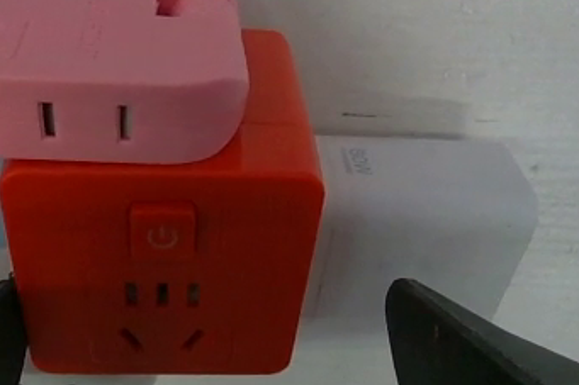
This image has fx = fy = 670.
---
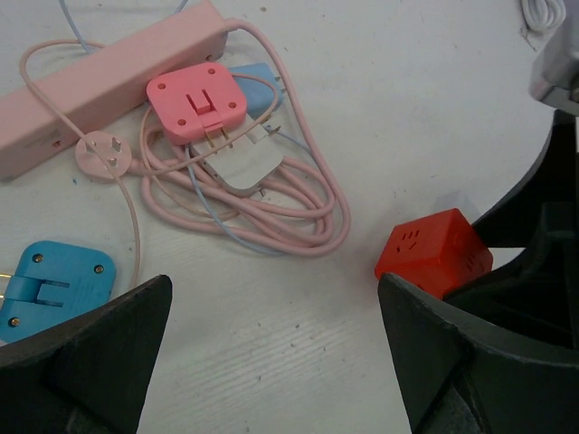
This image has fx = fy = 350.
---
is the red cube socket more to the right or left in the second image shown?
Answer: Right
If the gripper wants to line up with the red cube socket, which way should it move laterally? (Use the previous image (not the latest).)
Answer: Left
